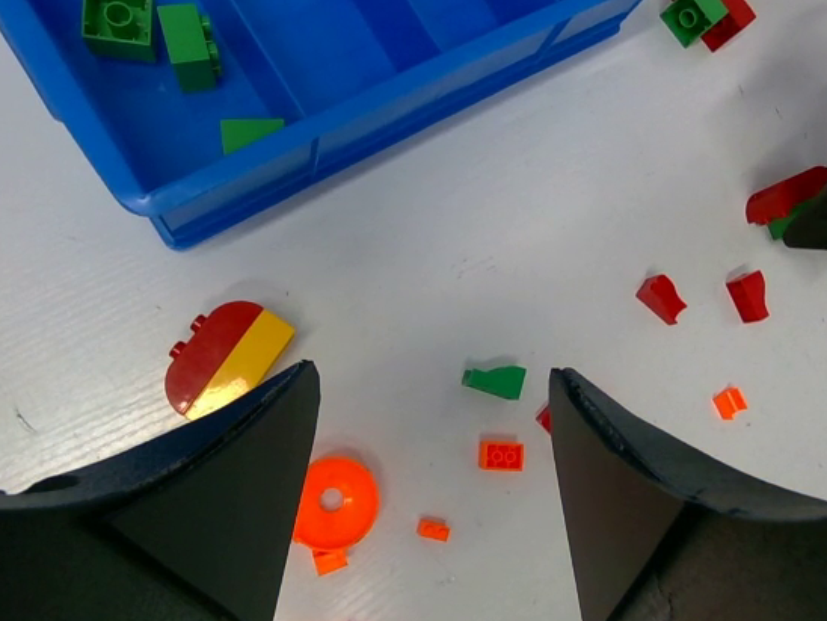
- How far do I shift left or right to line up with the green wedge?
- Probably 29mm to the right.
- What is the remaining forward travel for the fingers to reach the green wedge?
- That'd be 104mm.
